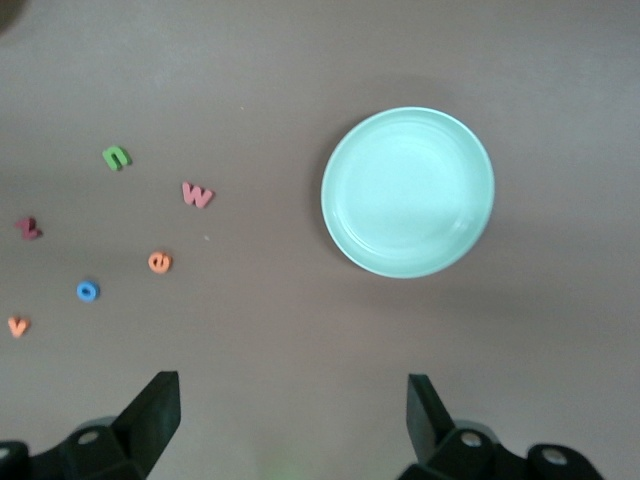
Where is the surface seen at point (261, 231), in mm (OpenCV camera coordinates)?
(-76, -13, 484)

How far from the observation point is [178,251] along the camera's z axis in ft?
1.614

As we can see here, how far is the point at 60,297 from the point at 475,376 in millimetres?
579

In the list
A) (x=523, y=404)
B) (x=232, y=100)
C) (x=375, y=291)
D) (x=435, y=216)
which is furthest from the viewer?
(x=523, y=404)

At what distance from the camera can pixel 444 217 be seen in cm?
47.4

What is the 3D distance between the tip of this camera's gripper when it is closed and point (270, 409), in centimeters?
44.5

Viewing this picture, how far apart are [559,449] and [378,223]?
386mm

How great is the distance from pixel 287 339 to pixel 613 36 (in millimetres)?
525

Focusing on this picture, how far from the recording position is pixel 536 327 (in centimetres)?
52.4

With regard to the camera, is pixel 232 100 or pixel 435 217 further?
pixel 435 217

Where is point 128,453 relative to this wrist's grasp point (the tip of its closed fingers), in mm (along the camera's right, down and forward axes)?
(-47, 3, -50)

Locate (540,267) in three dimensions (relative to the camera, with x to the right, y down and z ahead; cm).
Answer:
(28.3, 3.4, 49.9)

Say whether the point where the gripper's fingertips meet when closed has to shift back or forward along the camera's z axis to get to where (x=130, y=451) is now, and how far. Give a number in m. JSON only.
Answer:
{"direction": "back", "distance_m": 0.050}

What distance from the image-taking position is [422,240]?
0.482 m

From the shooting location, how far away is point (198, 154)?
45.6cm

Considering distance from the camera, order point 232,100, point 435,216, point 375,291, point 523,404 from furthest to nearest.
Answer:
point 523,404, point 375,291, point 435,216, point 232,100

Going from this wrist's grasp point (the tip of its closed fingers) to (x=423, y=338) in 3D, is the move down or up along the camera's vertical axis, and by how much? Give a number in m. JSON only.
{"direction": "down", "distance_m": 0.073}

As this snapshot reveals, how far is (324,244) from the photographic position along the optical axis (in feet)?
1.606

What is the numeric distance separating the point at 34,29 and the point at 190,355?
0.427 metres

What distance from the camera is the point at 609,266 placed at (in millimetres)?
499

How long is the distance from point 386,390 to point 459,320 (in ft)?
0.477

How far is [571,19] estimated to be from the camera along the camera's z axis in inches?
16.41

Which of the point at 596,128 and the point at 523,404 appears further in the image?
the point at 523,404

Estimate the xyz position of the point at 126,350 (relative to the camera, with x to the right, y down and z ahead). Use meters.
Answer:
(-0.272, 0.152, 0.534)

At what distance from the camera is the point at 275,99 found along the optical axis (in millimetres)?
439

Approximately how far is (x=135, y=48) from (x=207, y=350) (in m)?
0.384
